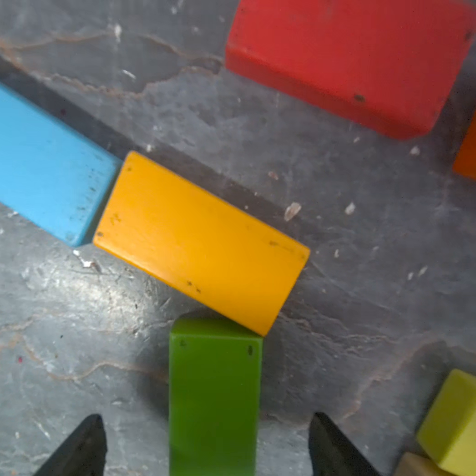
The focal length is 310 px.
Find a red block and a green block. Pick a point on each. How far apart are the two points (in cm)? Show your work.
Red block: pixel (368, 59), depth ≈ 8.2 cm
Green block: pixel (214, 347), depth ≈ 9.4 cm
Offset across the image ≈ 8.6 cm
Depth offset = 9.4 − 8.2 = 1.2 cm
Straight-line distance = √(offset across the image² + depth offset²) = √(8.6² + 1.2²) = 8.7 cm
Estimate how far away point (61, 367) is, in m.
0.118
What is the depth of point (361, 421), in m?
0.114
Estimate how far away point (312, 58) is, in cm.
8.3
